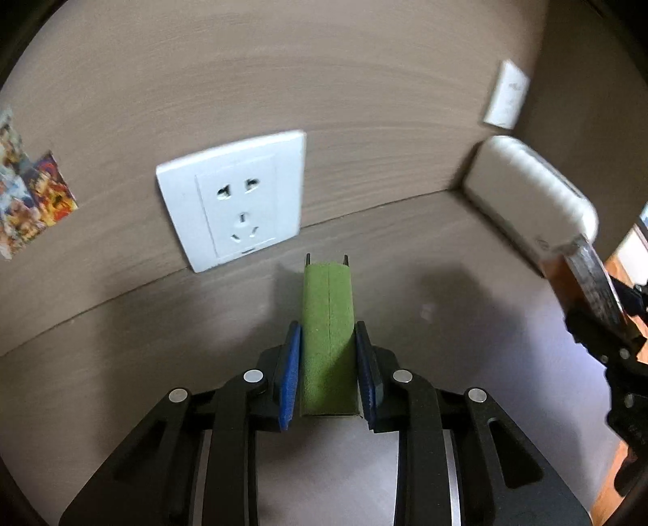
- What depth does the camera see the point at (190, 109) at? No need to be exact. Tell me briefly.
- That's 87 millimetres.
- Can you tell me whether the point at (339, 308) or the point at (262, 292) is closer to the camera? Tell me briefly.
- The point at (339, 308) is closer.
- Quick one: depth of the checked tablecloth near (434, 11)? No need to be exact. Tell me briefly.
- This photo doesn't show any checked tablecloth.
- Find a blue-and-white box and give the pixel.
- This photo doesn't show any blue-and-white box.
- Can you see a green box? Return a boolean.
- true
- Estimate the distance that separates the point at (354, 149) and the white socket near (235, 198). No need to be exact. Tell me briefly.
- ~88 millimetres
